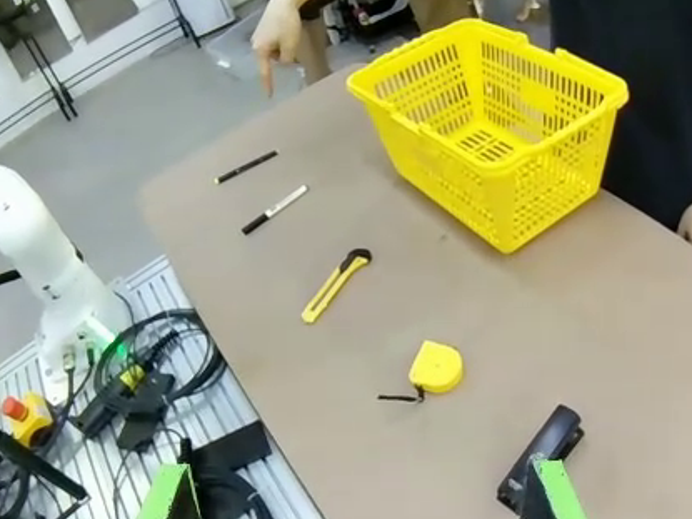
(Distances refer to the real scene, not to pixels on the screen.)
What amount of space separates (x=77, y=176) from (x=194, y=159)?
7.870 ft

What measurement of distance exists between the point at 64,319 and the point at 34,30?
3531 millimetres

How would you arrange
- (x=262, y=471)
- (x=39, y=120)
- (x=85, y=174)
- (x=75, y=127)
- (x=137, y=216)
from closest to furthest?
1. (x=262, y=471)
2. (x=137, y=216)
3. (x=85, y=174)
4. (x=75, y=127)
5. (x=39, y=120)

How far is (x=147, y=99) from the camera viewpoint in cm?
370.4

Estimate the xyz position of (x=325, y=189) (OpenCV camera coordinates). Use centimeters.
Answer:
(-3.5, -12.1, 103.9)

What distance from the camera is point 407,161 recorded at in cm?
91.6

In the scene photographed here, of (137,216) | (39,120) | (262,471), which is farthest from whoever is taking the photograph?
(39,120)

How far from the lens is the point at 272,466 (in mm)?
852

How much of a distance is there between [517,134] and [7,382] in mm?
1122

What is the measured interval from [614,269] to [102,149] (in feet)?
10.774

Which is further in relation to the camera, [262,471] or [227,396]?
[227,396]

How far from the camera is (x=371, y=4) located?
3315 millimetres

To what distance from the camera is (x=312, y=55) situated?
8.901 feet

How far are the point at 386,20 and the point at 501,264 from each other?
2.884 metres

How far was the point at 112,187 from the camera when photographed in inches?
120.56

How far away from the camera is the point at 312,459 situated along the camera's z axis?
2.260 feet

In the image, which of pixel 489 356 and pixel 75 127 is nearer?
pixel 489 356

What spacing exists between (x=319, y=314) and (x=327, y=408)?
0.489 feet

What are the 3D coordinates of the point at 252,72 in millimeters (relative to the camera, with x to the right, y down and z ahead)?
(-555, -1113, 3466)

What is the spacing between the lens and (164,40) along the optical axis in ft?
13.995

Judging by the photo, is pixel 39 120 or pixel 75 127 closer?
pixel 75 127

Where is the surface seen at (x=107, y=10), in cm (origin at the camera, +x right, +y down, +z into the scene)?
(-170.5, -179.5, 387.3)

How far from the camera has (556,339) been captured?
708mm
